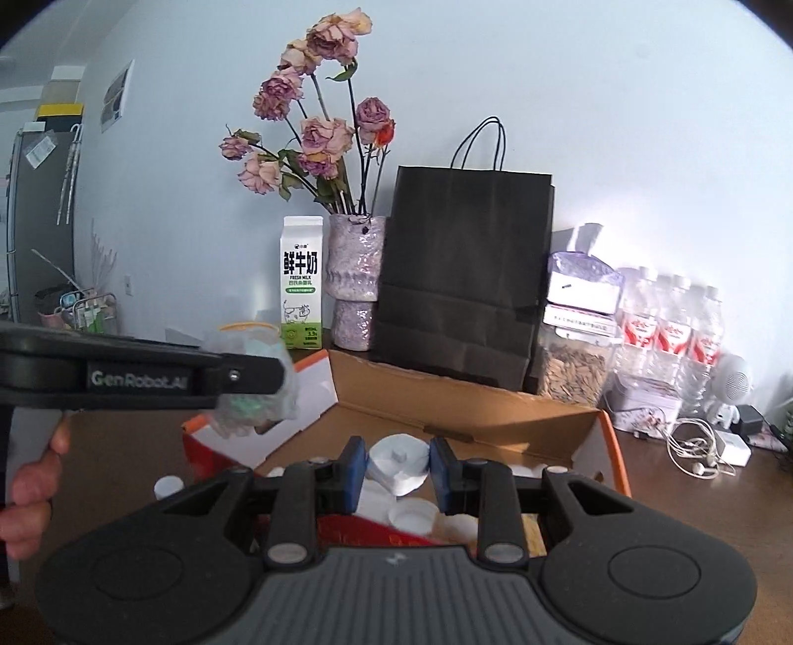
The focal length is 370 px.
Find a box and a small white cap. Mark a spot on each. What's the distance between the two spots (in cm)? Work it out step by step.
Box: pixel (301, 238), depth ≈ 58.4 cm
Small white cap: pixel (169, 482), depth ≈ 27.0 cm
Difference across the image ≈ 31.4 cm
Depth difference = 58.4 − 27.0 = 31.4 cm
Total distance = √(difference across the image² + depth difference²) = √(31.4² + 31.4²) = 44.4 cm
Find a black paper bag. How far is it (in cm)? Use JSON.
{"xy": [464, 272], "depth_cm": 53.6}
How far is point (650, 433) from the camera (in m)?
0.425
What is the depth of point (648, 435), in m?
0.425
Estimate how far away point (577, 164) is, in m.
0.490
